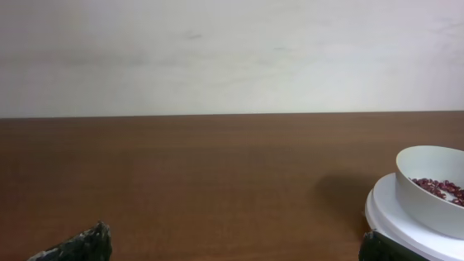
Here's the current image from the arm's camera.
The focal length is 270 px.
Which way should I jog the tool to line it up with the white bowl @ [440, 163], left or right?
For the white bowl @ [440, 163], it's right.
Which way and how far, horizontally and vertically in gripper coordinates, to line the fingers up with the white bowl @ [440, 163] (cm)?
Move the gripper 24.6cm right and 8.7cm down.
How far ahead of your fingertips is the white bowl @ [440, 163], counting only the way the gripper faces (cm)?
The white bowl @ [440, 163] is 21.4cm ahead.
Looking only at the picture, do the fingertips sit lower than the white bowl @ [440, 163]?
Yes.
